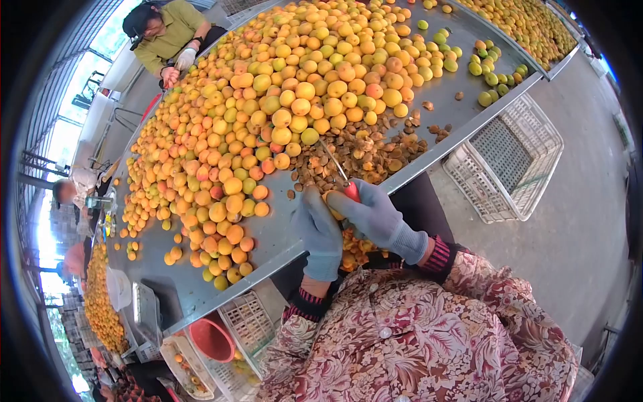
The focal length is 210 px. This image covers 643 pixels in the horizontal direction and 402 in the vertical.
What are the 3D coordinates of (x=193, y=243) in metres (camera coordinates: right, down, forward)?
(-0.375, 0.082, 0.477)

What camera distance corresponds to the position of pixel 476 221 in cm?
69.5

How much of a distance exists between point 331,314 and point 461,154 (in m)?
0.643

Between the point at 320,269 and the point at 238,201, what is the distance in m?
0.284

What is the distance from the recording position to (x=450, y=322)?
0.516 ft

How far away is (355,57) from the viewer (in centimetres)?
41.3

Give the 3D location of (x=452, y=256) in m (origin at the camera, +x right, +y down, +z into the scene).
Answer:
(0.162, 0.056, 0.233)

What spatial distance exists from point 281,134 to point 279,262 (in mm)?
281

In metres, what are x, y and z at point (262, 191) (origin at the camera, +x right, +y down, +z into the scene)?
(-0.159, -0.055, 0.471)

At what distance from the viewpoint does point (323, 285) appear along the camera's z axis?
29.3 centimetres

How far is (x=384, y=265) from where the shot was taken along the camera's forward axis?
38.7 centimetres

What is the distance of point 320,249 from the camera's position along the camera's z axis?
11.20 inches

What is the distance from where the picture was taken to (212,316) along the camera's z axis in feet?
2.140

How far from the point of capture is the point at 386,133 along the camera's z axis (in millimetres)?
438

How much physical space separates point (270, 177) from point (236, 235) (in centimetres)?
16.6

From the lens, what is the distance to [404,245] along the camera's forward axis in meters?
0.239

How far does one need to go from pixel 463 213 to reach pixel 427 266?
2.080 ft

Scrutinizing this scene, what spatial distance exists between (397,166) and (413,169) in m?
0.040
